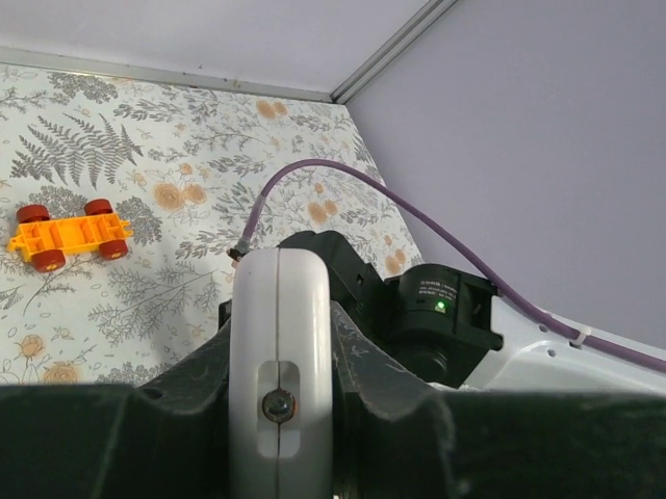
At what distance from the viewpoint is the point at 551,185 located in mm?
777

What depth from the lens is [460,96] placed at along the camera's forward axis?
840 mm

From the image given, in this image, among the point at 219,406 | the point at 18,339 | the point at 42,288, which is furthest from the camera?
the point at 42,288

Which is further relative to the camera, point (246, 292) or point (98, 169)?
point (98, 169)

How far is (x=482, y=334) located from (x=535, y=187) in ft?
1.847

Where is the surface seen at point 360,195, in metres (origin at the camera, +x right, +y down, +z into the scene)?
(0.051, -0.101, 0.855)

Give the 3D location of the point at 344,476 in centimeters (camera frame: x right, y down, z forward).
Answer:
(0.2, 4.2, 8.3)

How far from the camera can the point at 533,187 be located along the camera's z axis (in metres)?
0.793

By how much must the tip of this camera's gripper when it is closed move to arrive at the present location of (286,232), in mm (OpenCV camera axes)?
(-58, -46, 524)

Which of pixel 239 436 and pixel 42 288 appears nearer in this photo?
pixel 239 436

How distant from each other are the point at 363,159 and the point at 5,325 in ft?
2.297

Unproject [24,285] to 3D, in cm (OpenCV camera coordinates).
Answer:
(-28.8, 3.3, 39.4)

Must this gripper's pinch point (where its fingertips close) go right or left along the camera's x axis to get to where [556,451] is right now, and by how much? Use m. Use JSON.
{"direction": "right", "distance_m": 0.029}

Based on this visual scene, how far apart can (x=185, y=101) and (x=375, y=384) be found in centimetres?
65.3

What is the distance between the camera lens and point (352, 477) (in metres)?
0.075

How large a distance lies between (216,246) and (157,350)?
16.1 centimetres

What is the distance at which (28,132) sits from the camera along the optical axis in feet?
1.506

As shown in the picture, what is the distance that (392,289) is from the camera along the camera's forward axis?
37.1 cm

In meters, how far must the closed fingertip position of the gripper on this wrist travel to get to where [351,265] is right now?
0.185

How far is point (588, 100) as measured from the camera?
72.5 centimetres

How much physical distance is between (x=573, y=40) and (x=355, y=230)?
1.482 feet

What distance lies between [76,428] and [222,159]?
25.39 inches

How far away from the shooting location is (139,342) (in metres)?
0.448

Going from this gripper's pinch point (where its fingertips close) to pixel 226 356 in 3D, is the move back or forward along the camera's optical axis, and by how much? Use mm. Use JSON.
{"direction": "back", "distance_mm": 56}

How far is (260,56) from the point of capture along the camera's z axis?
0.736m

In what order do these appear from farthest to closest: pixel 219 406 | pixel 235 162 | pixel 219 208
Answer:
1. pixel 235 162
2. pixel 219 208
3. pixel 219 406

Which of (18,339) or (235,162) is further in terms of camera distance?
(235,162)
